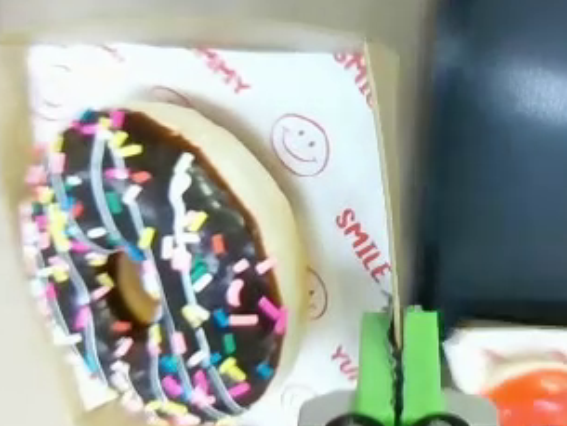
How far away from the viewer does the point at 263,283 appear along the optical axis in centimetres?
15.3

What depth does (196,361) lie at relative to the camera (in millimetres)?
169

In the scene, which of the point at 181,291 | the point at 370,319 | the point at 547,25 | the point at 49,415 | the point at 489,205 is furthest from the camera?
the point at 49,415

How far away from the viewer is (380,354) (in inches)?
5.22

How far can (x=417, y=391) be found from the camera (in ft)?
0.401

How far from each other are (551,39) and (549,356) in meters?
0.168

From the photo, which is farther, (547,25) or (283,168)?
(547,25)

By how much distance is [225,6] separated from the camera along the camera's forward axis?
0.348 m

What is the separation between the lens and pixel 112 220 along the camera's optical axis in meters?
0.165

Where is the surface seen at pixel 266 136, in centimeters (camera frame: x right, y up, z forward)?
(-0.4, 1.8, 15.7)

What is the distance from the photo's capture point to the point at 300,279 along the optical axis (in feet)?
0.520

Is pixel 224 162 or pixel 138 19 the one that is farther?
pixel 138 19

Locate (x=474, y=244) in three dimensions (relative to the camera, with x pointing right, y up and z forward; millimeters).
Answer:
(104, -18, 358)

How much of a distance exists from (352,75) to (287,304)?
53mm

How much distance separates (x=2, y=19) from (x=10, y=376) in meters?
0.251

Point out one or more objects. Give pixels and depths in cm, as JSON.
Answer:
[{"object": "dark sprinkled donut", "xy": [153, 265], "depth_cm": 16.4}]

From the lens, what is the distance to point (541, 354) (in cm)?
33.8

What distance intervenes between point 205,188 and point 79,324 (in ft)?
0.209
